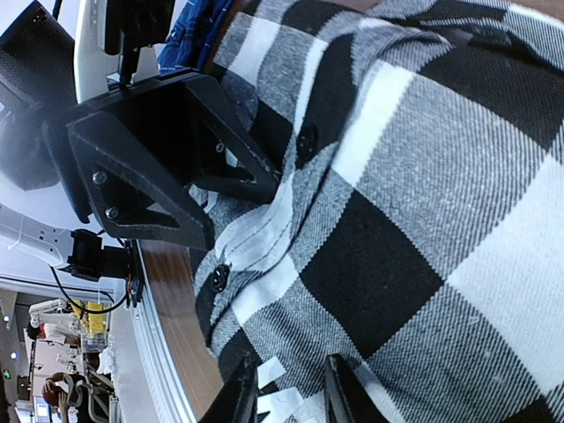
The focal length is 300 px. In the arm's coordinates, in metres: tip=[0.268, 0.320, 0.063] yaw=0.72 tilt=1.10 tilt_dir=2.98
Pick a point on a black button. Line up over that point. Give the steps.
Black button: pixel (220, 275)
Spot straight below the gripper: (304, 367)
Offset right in the picture ≈ -0.051 m
Offset up in the picture ≈ 0.038 m
Picture right, in the arm's axes = (cos(yaw), sin(yaw)) = (cos(0.72), sin(0.72)) = (0.752, 0.659)
Picture up, in the arm's axes = (-sin(yaw), cos(yaw)) = (-0.659, 0.752)
Move = offset right × picture right + offset up × picture up = -0.051 × (0.752, 0.659) + 0.038 × (-0.659, 0.752) = (-0.063, -0.005) m
Goal = tip + move = (0.268, 0.320) + (-0.063, -0.005) = (0.205, 0.315) m
Length of the move = √((-0.063)² + (-0.005)²) = 0.063 m
Already lined up (within 0.02 m)? 0.063 ≥ 0.02, so no
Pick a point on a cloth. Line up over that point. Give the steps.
Cloth: pixel (402, 253)
Spot straight below the gripper: (304, 367)
Offset right in the picture ≈ 0.042 m
Offset up in the picture ≈ 0.034 m
Picture right, in the arm's axes = (cos(yaw), sin(yaw)) = (cos(0.72), sin(0.72)) = (0.752, 0.659)
Picture up, in the arm's axes = (-sin(yaw), cos(yaw)) = (-0.659, 0.752)
Move = offset right × picture right + offset up × picture up = 0.042 × (0.752, 0.659) + 0.034 × (-0.659, 0.752) = (0.009, 0.053) m
Goal = tip + move = (0.268, 0.320) + (0.009, 0.053) = (0.277, 0.373) m
Length of the move = √(0.009² + 0.053²) = 0.054 m
Already lined up (within 0.02 m)? 0.054 ≥ 0.02, so no
